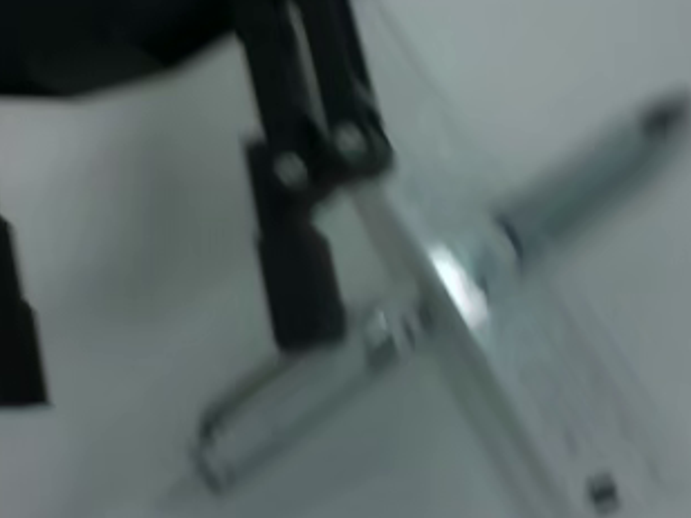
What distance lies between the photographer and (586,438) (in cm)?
28.5

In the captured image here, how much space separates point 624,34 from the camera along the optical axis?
13.46 inches

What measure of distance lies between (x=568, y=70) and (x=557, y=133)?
18 mm

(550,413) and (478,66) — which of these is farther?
(478,66)

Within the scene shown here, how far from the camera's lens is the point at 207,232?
32.5 cm

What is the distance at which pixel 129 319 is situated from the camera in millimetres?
316

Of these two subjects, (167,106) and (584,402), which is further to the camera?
(167,106)

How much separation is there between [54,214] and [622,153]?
0.441ft

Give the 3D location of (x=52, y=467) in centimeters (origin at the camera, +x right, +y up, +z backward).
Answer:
(-6.5, -4.7, -30.1)

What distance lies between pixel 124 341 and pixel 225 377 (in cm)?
2.6

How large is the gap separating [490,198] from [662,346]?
0.162 feet

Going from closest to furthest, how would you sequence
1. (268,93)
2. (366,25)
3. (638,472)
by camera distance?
(268,93) → (638,472) → (366,25)

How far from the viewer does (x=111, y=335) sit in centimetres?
31.5

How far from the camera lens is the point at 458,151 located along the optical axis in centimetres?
32.0

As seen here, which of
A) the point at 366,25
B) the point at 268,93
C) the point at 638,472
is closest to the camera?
the point at 268,93

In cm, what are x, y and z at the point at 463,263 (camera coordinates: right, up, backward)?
(2.6, -0.1, -30.4)

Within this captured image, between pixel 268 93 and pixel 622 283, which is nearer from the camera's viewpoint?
pixel 268 93

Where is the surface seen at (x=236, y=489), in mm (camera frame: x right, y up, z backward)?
(-24, -50, -296)

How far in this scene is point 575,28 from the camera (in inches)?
13.55

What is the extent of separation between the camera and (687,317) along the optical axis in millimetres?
309

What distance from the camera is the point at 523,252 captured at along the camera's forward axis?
30.6 cm

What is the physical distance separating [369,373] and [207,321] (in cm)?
4.1

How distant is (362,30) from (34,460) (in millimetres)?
131
